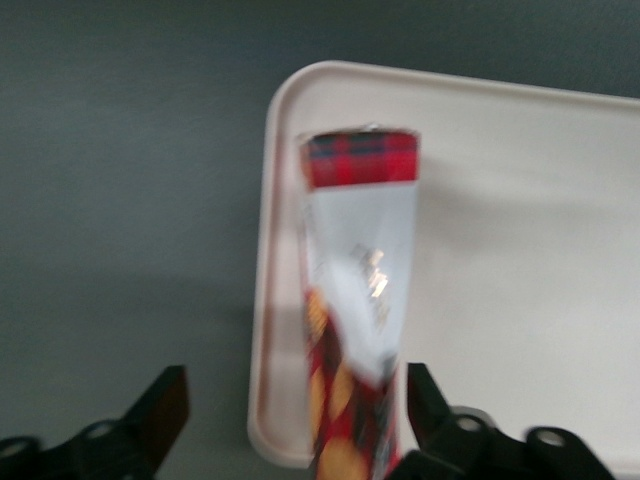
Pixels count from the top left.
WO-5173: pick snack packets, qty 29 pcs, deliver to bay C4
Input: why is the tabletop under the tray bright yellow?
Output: It isn't yellow, the surface is a dark grey-green.
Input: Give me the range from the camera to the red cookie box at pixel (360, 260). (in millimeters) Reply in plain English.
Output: Depth: 135 mm.
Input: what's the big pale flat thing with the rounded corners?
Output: It's a shallow tray with a raised rim.
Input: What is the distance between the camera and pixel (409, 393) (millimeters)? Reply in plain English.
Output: Around 142 mm.
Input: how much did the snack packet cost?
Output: Can't tell the price from this photo.
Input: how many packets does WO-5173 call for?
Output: WO-5173 calls for 29 pcs.
